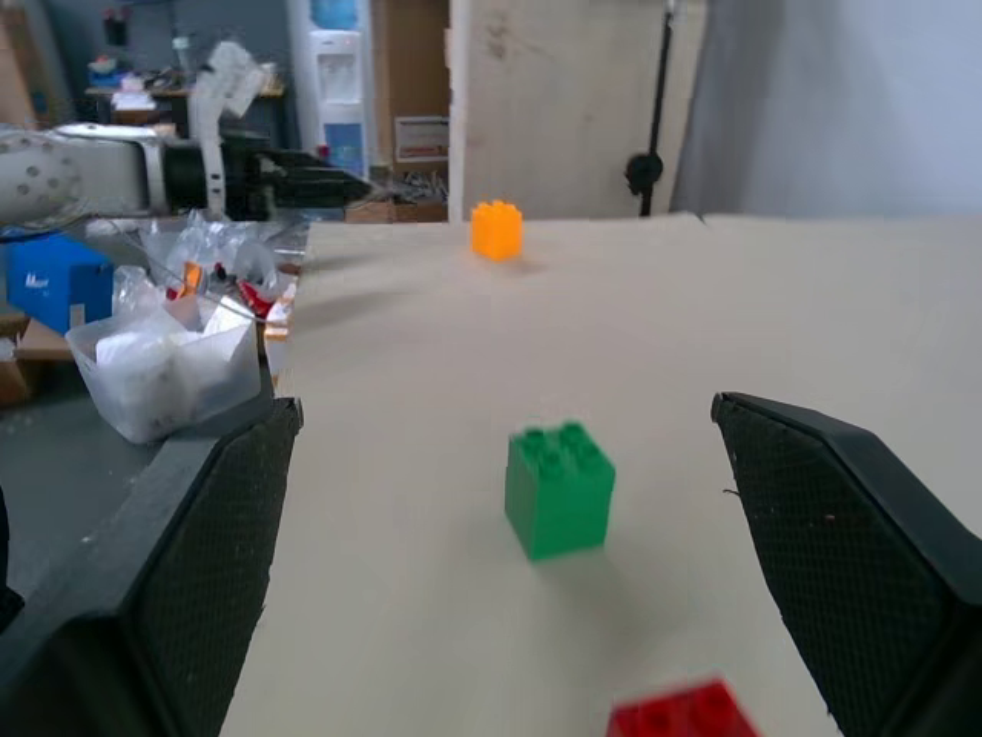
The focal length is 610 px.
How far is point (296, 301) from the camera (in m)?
0.46
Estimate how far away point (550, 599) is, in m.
0.23
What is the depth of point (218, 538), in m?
0.07
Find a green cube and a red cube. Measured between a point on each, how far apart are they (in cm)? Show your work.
Green cube: at (560, 489), depth ≈ 22.9 cm
Red cube: at (683, 713), depth ≈ 14.8 cm
Offset across the image ≈ 4.4 cm
Depth offset = 22.9 - 14.8 = 8.1 cm
Straight-line distance = √(offset across the image² + depth offset²) = √(4.4² + 8.1²) = 9.2 cm
